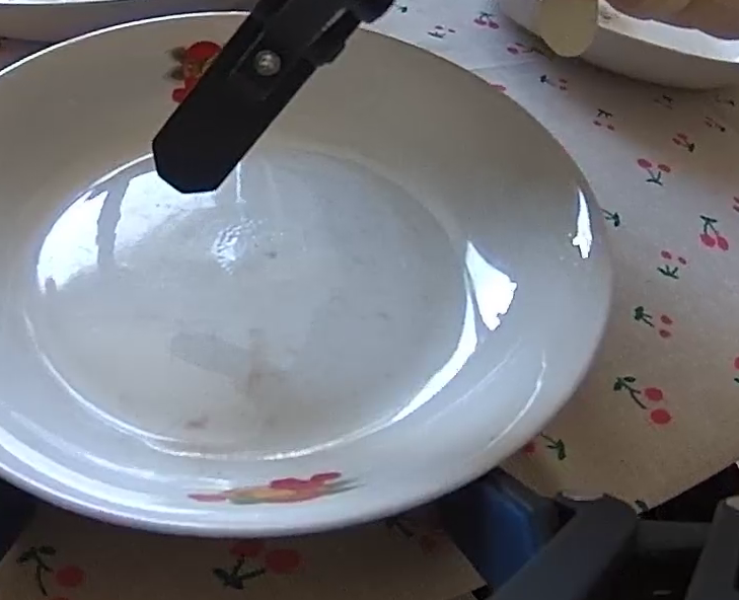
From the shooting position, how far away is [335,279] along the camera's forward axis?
0.616ft

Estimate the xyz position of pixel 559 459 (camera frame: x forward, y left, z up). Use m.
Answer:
(0.173, -0.046, -0.037)

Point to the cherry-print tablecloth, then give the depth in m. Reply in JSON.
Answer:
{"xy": [705, 242], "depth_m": 0.243}

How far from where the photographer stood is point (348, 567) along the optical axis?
14.7 cm

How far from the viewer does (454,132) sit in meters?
0.214

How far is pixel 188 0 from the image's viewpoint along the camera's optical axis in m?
0.250

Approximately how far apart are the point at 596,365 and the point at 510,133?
67 mm

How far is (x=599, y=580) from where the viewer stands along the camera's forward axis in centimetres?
8.0

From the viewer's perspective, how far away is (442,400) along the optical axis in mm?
163

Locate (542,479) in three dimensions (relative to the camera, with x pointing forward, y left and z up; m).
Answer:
(0.168, -0.041, -0.041)

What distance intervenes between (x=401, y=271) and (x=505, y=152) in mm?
46

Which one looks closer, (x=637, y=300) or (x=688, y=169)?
(x=637, y=300)

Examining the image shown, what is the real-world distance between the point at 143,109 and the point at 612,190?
6.25 inches

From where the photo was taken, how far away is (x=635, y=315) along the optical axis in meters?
0.212

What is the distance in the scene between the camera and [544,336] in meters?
0.159

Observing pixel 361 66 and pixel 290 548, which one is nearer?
pixel 290 548

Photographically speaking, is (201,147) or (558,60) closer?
(201,147)

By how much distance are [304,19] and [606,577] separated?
0.105 metres
